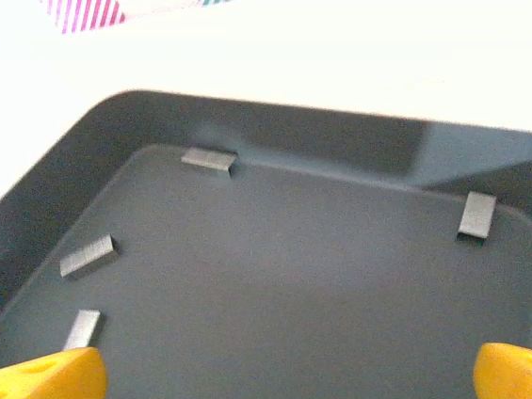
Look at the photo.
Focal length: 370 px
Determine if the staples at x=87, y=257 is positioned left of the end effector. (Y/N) Y.
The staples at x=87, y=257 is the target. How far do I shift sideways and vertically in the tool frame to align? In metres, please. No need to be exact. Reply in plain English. The in-plane displacement from the gripper axis to the staples at x=87, y=257 amounts to 0.11 metres left and 0.03 metres down.
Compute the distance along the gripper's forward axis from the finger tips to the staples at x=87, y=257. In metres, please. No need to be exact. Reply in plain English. The approach-axis offset between the TCP and the staples at x=87, y=257 is 0.11 metres.
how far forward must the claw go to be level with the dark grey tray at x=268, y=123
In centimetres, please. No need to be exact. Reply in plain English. The along-axis distance from the fingertips to the dark grey tray at x=268, y=123 works out to 15 centimetres.
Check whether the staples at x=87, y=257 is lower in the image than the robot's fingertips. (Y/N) N.
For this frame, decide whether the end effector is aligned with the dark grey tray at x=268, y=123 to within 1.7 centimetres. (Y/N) N.
